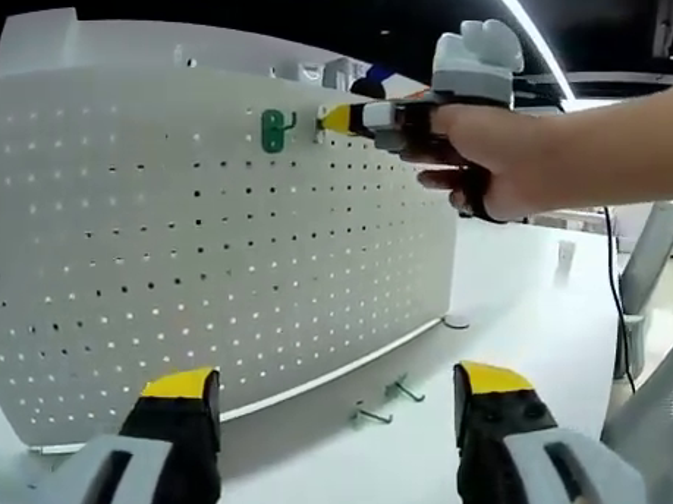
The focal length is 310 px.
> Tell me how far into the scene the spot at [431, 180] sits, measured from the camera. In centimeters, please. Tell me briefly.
The spot at [431, 180] is at a depth of 26.3 cm.
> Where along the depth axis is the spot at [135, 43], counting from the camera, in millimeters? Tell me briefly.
Looking through the camera, the spot at [135, 43] is about 1776 mm away.
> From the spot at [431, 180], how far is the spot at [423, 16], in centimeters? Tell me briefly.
Measured point to point, the spot at [431, 180] and the spot at [423, 16] are 334.7 cm apart.
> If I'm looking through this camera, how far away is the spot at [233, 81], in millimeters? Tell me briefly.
The spot at [233, 81] is at a depth of 249 mm.
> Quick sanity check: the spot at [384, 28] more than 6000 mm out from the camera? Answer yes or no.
No
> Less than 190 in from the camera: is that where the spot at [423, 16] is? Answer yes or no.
Yes
